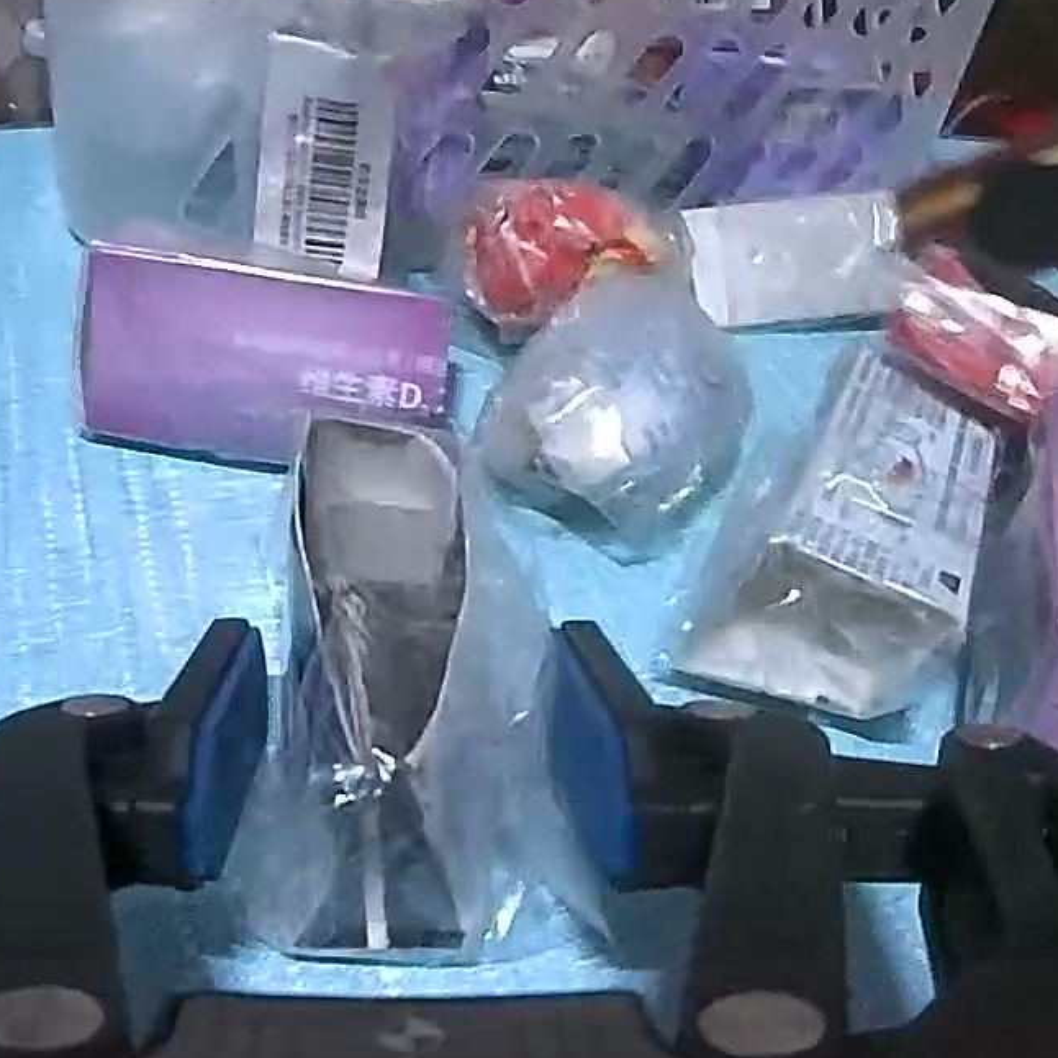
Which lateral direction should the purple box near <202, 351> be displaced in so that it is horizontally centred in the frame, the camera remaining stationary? Right
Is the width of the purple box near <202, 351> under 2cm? No
